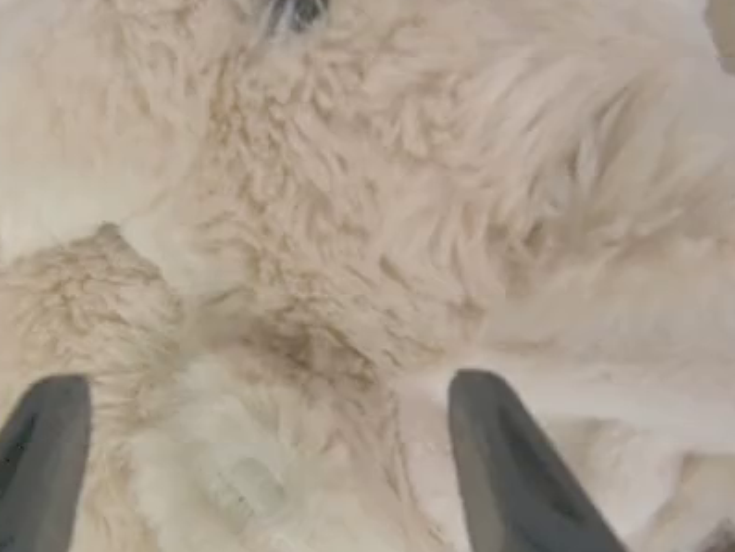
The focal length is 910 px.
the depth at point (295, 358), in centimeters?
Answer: 15.7 cm.
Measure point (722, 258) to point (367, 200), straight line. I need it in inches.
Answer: 2.2 in.
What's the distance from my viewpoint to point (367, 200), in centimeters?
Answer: 15.2 cm.
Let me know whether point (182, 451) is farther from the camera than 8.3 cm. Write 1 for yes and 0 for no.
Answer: 1
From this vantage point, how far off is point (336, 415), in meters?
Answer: 0.152 m.
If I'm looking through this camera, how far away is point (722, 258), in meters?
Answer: 0.133 m.
